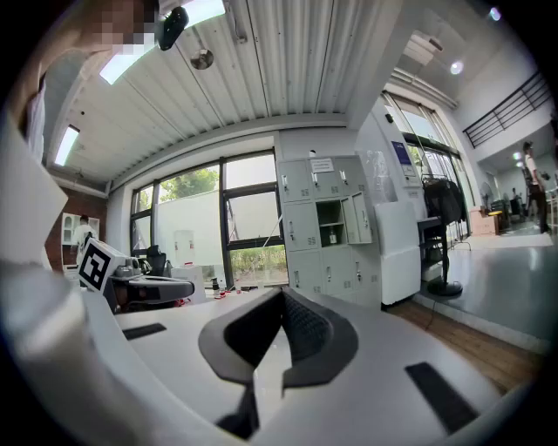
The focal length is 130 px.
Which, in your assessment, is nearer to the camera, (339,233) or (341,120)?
(339,233)

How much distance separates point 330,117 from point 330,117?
0.050ft

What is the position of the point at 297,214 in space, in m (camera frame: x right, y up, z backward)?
(0.149, 0.073, -1.179)

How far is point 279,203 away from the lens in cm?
195.5

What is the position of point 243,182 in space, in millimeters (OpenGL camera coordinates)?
(-620, 666, -2076)

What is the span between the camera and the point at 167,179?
2.240 m

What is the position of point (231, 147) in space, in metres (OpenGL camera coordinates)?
(-0.808, 1.222, -1.893)

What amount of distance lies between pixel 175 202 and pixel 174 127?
1.353m

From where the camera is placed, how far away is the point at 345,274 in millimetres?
1083

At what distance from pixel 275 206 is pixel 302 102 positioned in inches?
63.16

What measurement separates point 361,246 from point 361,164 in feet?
2.802

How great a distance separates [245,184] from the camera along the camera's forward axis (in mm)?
2067

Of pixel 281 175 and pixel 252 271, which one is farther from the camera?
pixel 252 271

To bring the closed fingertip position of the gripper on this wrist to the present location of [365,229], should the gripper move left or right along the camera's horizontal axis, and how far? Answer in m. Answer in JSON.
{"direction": "right", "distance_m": 0.677}

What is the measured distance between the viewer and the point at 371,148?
1.660m

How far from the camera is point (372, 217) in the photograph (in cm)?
113.2

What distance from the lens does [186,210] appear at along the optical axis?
6.868 ft

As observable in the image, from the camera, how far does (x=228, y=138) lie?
1.789 metres

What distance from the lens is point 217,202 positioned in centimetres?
204.0

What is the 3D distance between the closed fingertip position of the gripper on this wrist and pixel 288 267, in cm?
108.3

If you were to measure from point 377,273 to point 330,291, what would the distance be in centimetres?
50.7

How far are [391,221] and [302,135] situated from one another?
1.669 meters

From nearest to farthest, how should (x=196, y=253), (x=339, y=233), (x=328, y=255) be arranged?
(x=328, y=255) < (x=339, y=233) < (x=196, y=253)

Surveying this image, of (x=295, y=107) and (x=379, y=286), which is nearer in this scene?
(x=379, y=286)

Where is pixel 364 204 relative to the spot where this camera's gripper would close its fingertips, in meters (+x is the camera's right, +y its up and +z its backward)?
(0.669, 0.200, -0.831)

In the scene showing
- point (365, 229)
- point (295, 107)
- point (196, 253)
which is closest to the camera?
point (365, 229)

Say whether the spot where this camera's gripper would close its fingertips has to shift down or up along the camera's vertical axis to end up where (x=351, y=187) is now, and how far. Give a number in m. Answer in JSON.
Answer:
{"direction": "up", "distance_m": 0.396}
